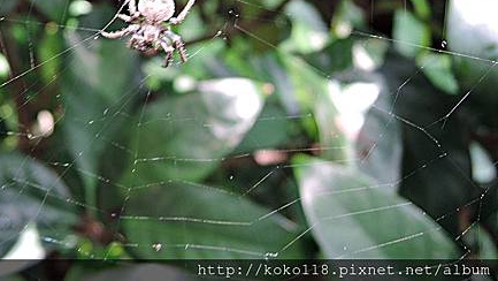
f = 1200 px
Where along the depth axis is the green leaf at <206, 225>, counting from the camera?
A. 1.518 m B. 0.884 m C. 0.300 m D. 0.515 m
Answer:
D
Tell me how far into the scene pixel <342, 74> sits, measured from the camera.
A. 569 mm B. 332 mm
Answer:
A
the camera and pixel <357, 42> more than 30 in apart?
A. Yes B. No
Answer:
B
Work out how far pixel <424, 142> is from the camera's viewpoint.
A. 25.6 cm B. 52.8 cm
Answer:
B
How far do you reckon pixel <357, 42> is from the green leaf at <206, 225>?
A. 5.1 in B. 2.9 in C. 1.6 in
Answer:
A
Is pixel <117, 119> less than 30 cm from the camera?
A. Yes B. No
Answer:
B
